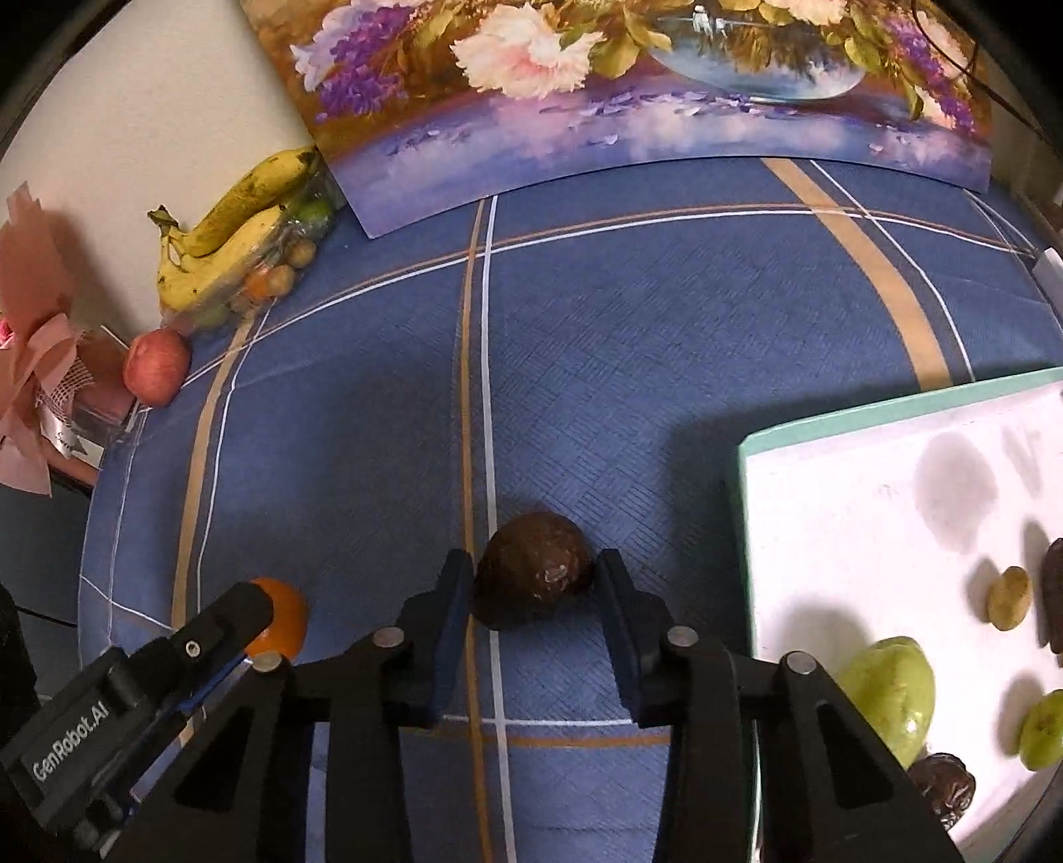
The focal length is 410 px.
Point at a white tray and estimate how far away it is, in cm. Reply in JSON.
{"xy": [864, 505], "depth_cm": 10.8}
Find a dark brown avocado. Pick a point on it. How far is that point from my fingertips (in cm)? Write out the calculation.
Where the fingertips would meet: pixel (533, 568), depth ~ 12.9 cm
Dark brown avocado: pixel (533, 576), depth ~ 11.2 cm
Forward = object depth - fingertip depth = 11.2 - 12.9 = -1.7 cm
Right of the fingertips ~ 0.0 cm
Down from the fingertips ~ -0.2 cm
Total distance = sqrt(forward**2 + right**2 + down**2) = sqrt((-1.7)**2 + 0.0**2 + (-0.2)**2) = 1.7 cm
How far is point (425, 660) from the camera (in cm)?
7.4
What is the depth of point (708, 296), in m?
0.155
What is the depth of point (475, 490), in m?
0.154
